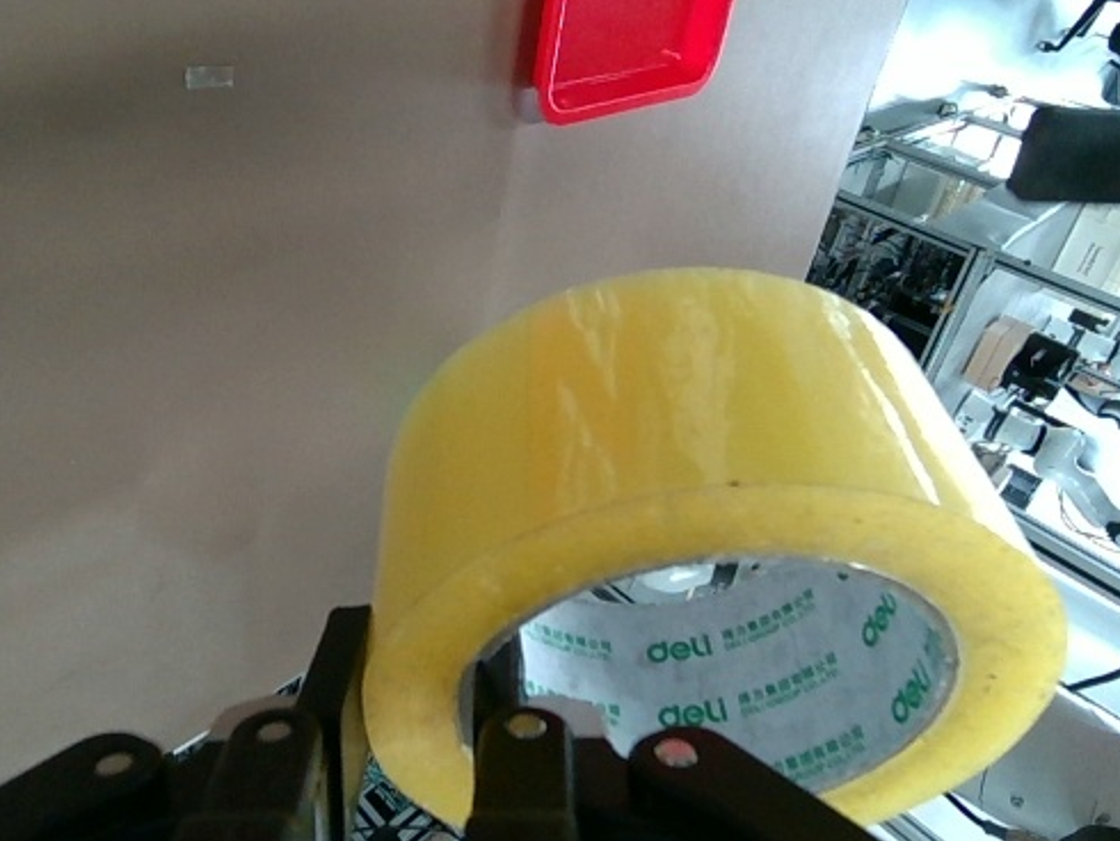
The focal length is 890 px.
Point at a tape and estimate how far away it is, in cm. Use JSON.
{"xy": [714, 439], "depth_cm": 11.8}
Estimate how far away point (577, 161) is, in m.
0.874
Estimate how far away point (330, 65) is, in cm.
61.0
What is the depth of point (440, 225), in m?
0.769
